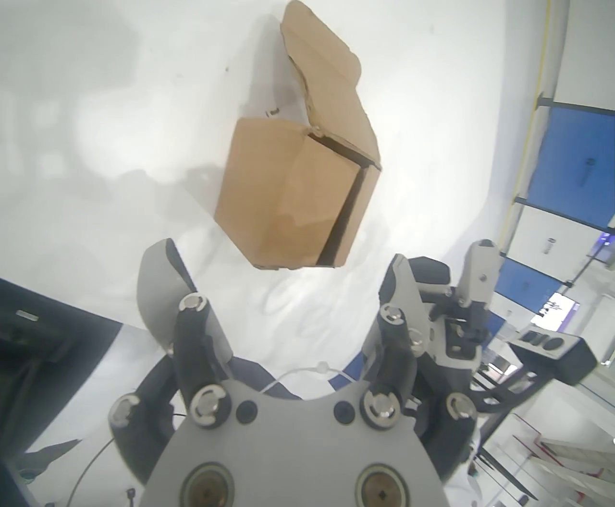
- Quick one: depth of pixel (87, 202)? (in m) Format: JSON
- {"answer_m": 0.139}
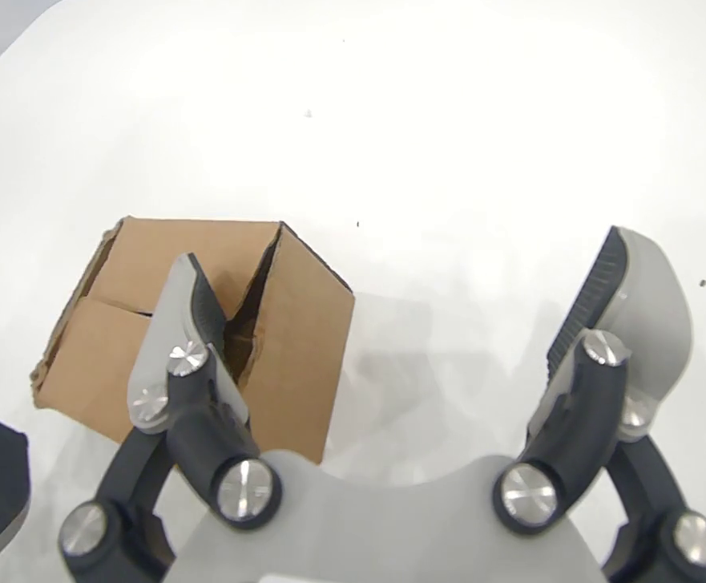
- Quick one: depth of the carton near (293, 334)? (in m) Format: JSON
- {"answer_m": 0.146}
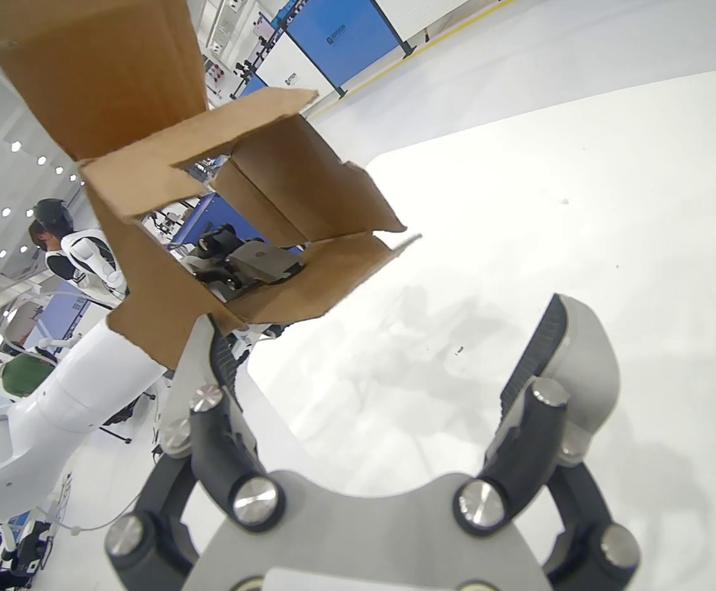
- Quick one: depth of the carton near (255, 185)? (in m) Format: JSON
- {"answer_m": 0.200}
